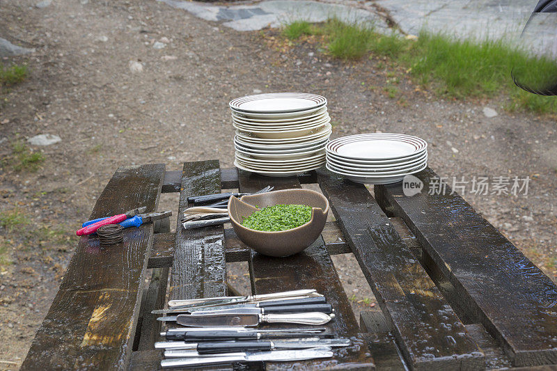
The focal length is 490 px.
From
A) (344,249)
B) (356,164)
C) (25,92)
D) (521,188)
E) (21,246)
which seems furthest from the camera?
(25,92)

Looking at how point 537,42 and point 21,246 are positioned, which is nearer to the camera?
point 537,42

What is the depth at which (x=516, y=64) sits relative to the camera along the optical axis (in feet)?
4.14

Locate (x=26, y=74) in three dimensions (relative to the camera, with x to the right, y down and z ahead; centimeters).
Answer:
(-238, -105, 459)

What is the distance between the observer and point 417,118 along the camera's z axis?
4402 mm

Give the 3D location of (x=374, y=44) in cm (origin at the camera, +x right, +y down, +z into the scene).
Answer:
(99, -146, 504)

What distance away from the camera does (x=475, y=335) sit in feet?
3.45

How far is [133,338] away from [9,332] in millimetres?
1807

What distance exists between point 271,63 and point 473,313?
170 inches

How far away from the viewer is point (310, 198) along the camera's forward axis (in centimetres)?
146

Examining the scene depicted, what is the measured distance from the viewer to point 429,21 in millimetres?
5453

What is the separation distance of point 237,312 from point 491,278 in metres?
0.63

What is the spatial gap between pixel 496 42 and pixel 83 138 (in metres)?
3.89

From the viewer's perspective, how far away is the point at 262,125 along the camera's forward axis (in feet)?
6.00

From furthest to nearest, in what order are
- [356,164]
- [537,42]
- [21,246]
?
[21,246], [356,164], [537,42]

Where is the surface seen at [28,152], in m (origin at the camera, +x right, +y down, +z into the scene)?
(-2.00, -0.27, 3.90)

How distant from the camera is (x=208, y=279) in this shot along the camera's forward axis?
1248 mm

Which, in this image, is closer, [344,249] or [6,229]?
[344,249]

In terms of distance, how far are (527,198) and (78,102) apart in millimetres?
3902

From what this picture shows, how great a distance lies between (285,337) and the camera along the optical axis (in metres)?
1.03

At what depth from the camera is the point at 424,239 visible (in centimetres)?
140

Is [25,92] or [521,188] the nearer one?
[521,188]

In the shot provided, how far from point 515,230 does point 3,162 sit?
3835 millimetres
